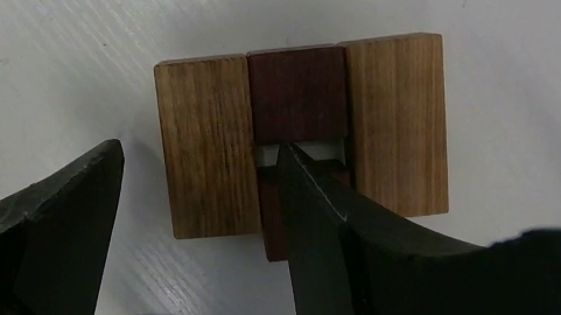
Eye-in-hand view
What's the minimum gripper opening that fits around the dark brown wood block at pixel (296, 84), in m?
Answer: 0.029 meters
What distance separates the dark brown wood block at pixel (296, 84) from the camera, in m?
Answer: 0.143 meters
